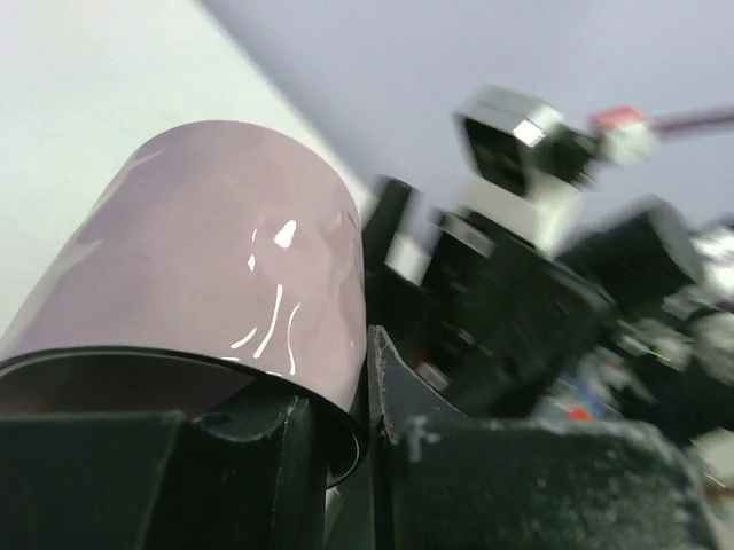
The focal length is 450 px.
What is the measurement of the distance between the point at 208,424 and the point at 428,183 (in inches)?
31.74

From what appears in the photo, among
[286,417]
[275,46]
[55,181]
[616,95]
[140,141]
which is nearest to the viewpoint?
[286,417]

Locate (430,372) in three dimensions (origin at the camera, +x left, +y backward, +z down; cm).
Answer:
(-3.5, -24.1, 5.0)

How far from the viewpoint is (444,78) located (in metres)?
0.72

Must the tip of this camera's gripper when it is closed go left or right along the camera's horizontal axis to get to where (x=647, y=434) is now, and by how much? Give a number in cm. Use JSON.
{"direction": "right", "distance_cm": 2.6}

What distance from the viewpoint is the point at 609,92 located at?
64.8 cm

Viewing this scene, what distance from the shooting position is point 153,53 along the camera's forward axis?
60.3cm

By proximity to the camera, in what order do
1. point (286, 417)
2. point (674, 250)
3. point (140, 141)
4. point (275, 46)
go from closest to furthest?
point (286, 417), point (674, 250), point (140, 141), point (275, 46)

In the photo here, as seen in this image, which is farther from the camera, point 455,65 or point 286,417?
point 455,65

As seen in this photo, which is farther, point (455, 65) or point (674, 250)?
point (455, 65)

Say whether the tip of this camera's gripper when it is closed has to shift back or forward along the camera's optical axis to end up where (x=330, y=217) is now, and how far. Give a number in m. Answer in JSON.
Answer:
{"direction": "back", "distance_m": 0.027}

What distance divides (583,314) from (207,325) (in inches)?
5.82

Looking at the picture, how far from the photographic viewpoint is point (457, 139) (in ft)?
2.52

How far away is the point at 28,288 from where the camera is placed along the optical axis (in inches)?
15.41

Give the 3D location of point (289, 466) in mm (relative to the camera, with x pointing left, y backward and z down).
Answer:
(12, -70, 29)

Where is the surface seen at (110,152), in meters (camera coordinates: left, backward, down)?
(0.283, -0.498, -0.142)

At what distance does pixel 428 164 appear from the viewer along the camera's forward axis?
0.81 metres

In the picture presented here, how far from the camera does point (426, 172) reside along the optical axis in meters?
0.82

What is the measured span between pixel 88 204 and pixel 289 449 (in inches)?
19.10

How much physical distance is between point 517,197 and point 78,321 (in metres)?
0.20

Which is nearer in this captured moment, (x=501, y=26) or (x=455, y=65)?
(x=501, y=26)

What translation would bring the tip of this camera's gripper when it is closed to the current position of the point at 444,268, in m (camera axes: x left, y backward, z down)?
(-0.050, -0.103, -0.024)

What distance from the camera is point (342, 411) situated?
0.318 feet

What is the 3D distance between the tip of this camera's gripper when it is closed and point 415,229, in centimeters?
77.3

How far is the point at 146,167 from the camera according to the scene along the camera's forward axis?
111 millimetres

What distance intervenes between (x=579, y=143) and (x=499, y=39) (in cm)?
56.6

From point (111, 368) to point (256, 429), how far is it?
0.250 ft
